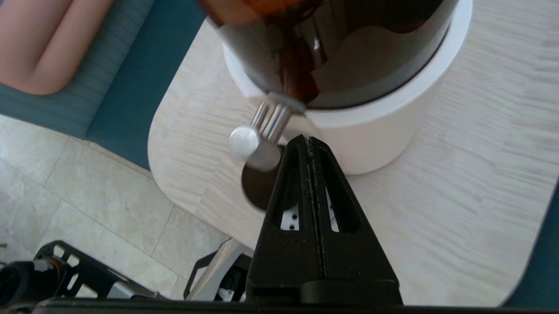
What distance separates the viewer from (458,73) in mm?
410

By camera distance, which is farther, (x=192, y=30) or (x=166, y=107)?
(x=192, y=30)

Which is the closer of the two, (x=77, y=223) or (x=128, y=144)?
(x=128, y=144)

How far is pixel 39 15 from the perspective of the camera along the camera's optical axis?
806 mm

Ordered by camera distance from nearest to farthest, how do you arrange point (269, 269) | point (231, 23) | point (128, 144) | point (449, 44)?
point (269, 269), point (231, 23), point (449, 44), point (128, 144)

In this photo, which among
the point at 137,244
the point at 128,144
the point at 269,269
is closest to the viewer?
the point at 269,269

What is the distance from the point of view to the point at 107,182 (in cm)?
153.2

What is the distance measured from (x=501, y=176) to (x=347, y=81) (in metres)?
0.316

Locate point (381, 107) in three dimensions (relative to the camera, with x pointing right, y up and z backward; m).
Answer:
(0.071, 0.036, -0.200)

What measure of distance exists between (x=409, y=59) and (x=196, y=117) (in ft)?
1.426

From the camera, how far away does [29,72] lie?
82.4 centimetres

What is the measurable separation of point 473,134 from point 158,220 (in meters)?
1.352

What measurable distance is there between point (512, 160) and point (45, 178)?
2203 millimetres

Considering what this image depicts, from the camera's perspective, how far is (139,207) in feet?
4.675

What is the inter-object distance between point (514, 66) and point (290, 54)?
403 mm

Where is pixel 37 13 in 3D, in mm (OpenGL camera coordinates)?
(-702, 416, -803)

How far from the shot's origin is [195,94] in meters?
0.549

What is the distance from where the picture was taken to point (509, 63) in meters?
0.390

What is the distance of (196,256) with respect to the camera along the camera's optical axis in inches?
49.57

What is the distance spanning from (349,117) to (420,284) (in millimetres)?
287

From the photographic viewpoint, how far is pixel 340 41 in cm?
14.2

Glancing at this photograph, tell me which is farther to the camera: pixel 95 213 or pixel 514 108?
pixel 95 213

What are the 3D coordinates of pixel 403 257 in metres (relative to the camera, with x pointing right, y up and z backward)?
(0.166, -0.136, -0.382)
